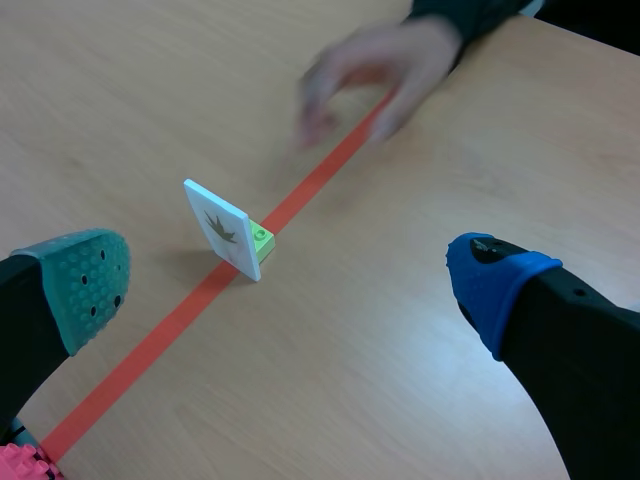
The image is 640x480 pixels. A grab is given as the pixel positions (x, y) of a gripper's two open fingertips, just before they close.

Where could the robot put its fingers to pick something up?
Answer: [[178, 197], [267, 253]]

